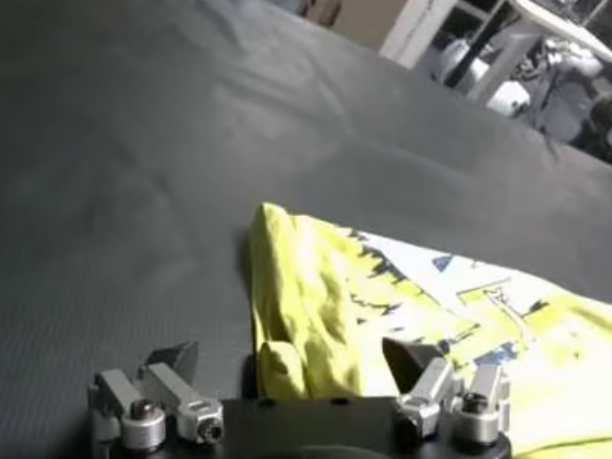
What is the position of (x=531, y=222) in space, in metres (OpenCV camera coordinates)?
(0.212, -0.006, 0.489)

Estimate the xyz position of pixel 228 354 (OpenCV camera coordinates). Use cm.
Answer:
(-3.7, 5.9, 23.5)

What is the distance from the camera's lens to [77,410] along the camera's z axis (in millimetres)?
185

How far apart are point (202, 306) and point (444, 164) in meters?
0.315

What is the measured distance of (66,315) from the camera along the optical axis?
207 mm

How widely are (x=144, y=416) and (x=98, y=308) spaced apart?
85 mm

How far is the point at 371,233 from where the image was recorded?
0.354m

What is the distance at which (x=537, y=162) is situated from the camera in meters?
0.601

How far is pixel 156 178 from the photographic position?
28.9 centimetres

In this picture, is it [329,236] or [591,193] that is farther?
[591,193]

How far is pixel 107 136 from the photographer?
292 millimetres

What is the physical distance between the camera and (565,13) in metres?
1.513

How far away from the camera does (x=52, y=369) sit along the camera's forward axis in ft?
0.625

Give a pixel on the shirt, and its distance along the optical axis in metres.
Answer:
[303, 332], 0.247 metres

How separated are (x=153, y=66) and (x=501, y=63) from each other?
4.735 feet

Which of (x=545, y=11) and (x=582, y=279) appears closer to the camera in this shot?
(x=582, y=279)

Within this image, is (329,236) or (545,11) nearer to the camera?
(329,236)

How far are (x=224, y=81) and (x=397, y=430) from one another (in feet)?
1.025
